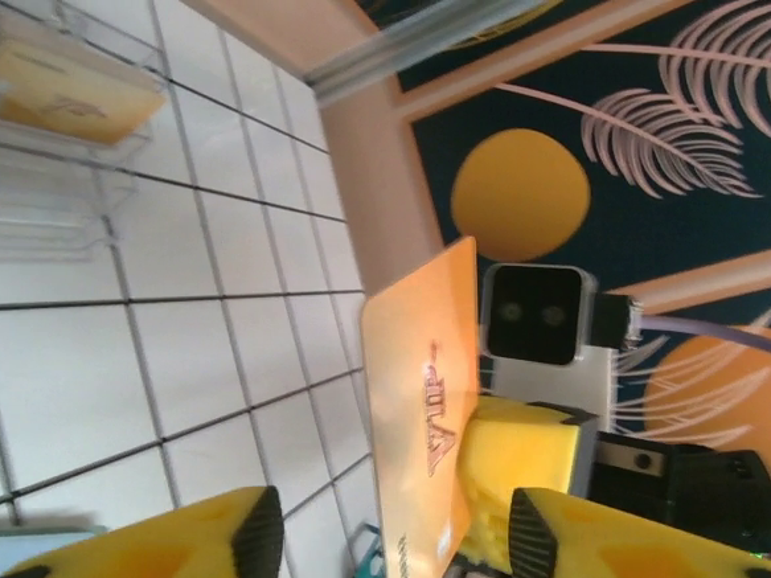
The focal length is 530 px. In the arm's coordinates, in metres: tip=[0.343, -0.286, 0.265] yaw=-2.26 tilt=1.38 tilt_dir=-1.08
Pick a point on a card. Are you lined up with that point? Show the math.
Card: pixel (423, 437)
Where the gripper would land if lowered vertically: left of the picture
Gap right in the picture ≈ 0.016 m
Gap up in the picture ≈ 0.022 m
Picture right, in the arm's axes = (cos(yaw), sin(yaw)) = (cos(-2.26), sin(-2.26)) = (-0.636, -0.772)
Picture up, in the arm's axes = (-sin(yaw), cos(yaw)) = (0.772, -0.636)
Move = gap right · picture right + gap up · picture up = 0.016 · (-0.636, -0.772) + 0.022 · (0.772, -0.636) = (0.007, -0.026) m
New position = tip + move = (0.343, -0.286) + (0.007, -0.026) = (0.350, -0.312) m
Distance to move = √(0.007² + (-0.026)²) = 0.027 m
Lined up (within 0.02 m)? 0.027 ≥ 0.02, so no
